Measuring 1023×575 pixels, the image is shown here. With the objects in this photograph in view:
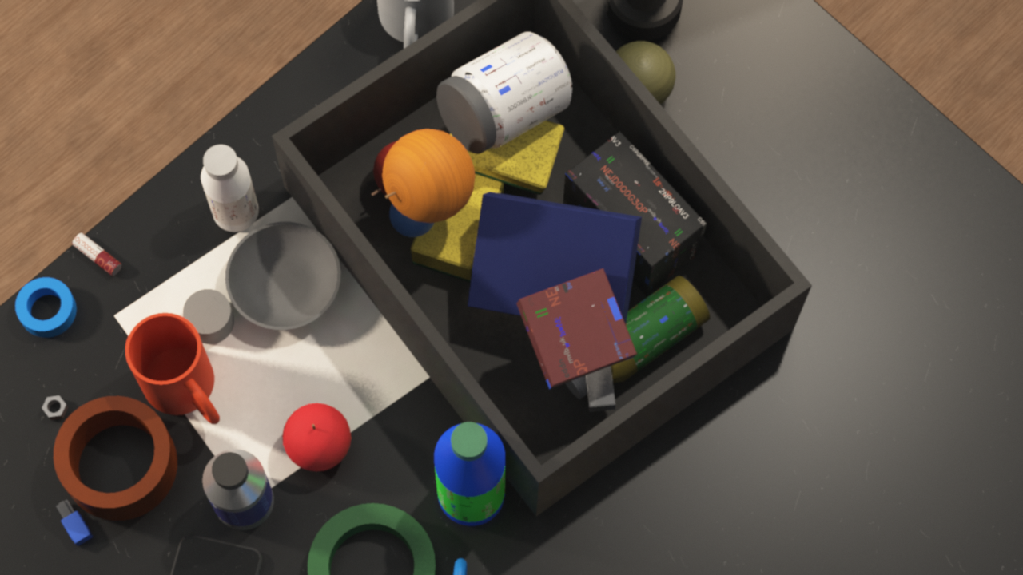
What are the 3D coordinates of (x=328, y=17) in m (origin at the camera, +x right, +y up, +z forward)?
(-0.263, 0.387, 3.033)

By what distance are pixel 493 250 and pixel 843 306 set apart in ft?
1.111

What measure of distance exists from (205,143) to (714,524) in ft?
1.985

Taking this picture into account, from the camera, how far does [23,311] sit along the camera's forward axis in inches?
76.74

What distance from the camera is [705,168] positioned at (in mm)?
1893

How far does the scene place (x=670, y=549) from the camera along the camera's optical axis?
189.7 centimetres

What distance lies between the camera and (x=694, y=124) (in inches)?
80.27

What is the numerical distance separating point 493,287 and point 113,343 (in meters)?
0.360

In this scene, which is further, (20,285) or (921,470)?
(20,285)

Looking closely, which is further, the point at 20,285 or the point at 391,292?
the point at 20,285

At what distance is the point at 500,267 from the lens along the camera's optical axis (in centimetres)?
190.4

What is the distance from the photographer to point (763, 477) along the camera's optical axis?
1.920 metres

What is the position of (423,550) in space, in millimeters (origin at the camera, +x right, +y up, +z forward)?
(-77, -233, 1870)

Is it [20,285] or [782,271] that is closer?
[782,271]

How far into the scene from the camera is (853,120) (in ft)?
6.698

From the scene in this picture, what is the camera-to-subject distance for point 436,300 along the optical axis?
197.2 cm

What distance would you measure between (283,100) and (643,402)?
19.34 inches
